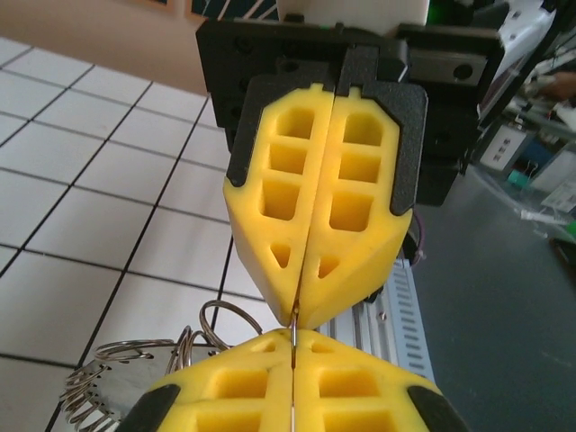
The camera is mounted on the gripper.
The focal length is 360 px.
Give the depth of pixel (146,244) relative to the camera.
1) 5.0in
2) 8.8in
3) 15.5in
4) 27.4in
3)
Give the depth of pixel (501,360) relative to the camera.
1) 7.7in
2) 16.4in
2)
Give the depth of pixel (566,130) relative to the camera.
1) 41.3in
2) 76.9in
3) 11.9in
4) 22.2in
1)
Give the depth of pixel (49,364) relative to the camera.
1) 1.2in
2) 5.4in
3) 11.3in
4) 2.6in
3)
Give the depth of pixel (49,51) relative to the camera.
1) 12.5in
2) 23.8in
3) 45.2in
2)
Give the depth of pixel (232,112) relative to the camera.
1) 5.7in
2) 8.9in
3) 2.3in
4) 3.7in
1)
